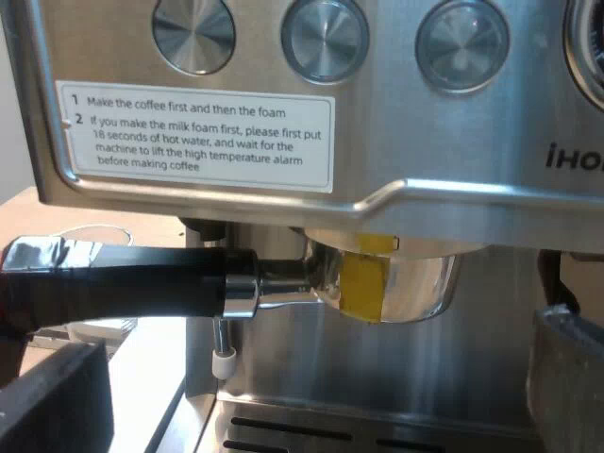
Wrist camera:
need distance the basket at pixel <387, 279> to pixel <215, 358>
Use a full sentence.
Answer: The basket at pixel <387, 279> and pixel <215, 358> sit about 14.7 centimeters from each other.
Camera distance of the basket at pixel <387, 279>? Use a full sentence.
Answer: Judging by eye, the basket at pixel <387, 279> is 19.7 centimeters from the camera.
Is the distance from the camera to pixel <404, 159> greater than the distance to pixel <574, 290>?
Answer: no
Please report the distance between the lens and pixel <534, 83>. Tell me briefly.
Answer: Looking through the camera, pixel <534, 83> is about 13.2 centimeters away.
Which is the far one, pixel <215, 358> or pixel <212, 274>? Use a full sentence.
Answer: Seen from the camera, of pixel <215, 358> and pixel <212, 274> the further one is pixel <215, 358>.
